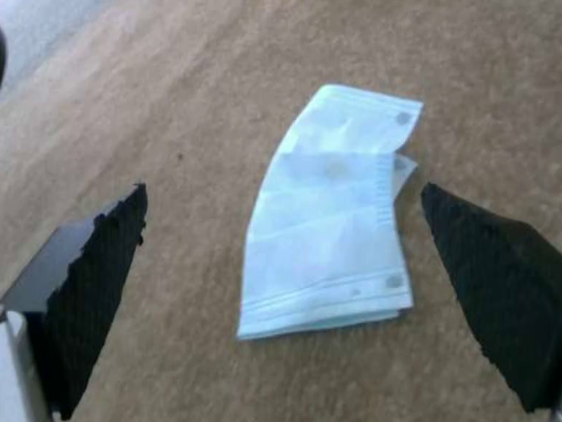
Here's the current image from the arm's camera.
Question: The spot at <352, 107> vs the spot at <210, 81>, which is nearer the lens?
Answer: The spot at <352, 107>

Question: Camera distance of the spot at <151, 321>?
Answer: Approx. 22.1 cm

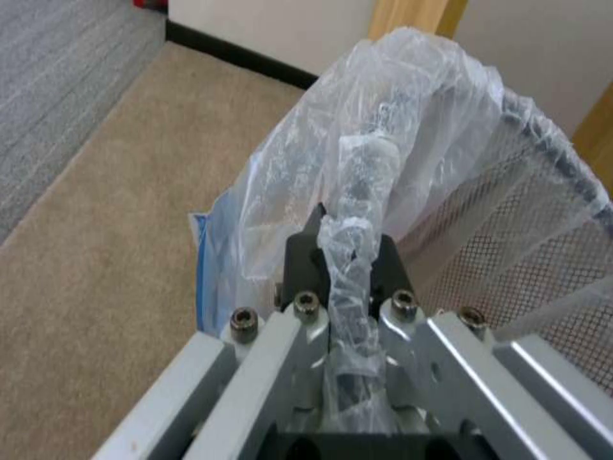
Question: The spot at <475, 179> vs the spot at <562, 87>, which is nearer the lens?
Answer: The spot at <475, 179>

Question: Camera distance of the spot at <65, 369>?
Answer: Approx. 40.1 cm

